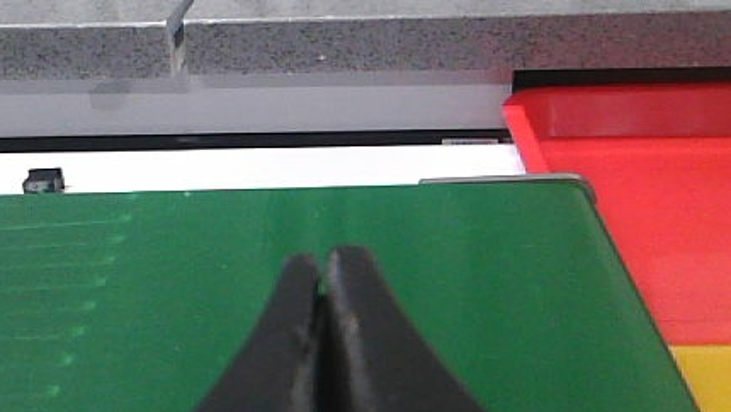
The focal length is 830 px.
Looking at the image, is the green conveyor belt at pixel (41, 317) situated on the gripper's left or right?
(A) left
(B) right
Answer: (A) left
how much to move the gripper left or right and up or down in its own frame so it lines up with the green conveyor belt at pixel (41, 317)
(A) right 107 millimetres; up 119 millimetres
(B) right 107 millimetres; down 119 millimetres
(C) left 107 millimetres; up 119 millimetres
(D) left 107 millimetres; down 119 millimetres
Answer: (D) left 107 millimetres; down 119 millimetres
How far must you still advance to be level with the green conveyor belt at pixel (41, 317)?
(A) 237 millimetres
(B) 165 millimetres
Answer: (B) 165 millimetres
